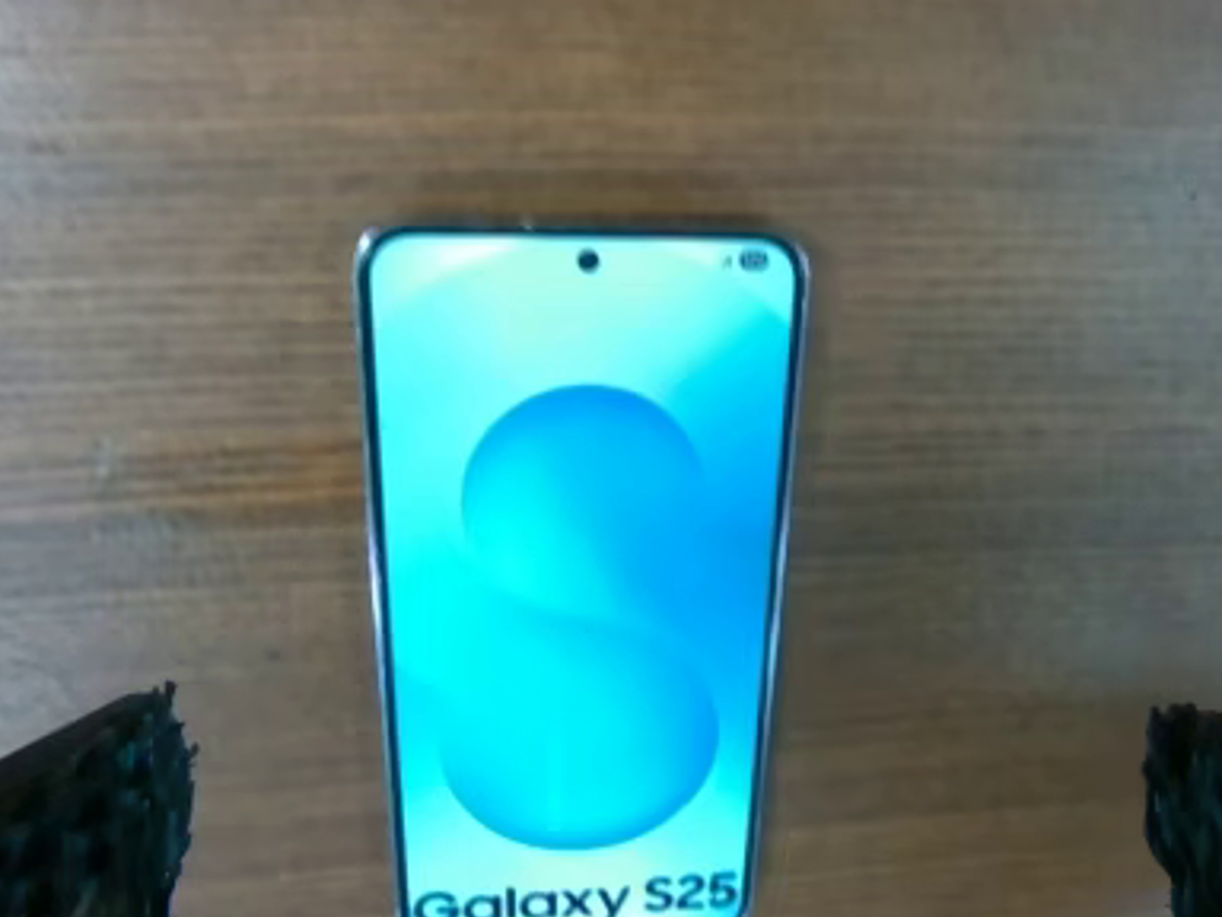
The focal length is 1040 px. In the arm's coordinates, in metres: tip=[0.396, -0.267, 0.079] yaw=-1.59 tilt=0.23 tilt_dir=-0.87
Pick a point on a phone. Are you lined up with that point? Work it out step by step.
Phone: pixel (577, 355)
Going straight down, the gripper lands at: (600, 449)
Offset right in the image ≈ -0.003 m
Offset up in the image ≈ 0.016 m
Image right, in the arm's axes = (cos(yaw), sin(yaw)) = (cos(-1.59), sin(-1.59)) = (-0.019, -1.000)
Image up, in the arm's axes = (-sin(yaw), cos(yaw)) = (1.000, -0.019)
Move = offset right × image right + offset up × image up = -0.003 × (-0.019, -1.000) + 0.016 × (1.000, -0.019) = (0.016, 0.003) m
New position = tip + move = (0.396, -0.267) + (0.016, 0.003) = (0.412, -0.264) m
Length of the move = √(0.016² + 0.003²) = 0.016 m
Lined up (within 0.02 m)? 0.016 < 0.02, so yes
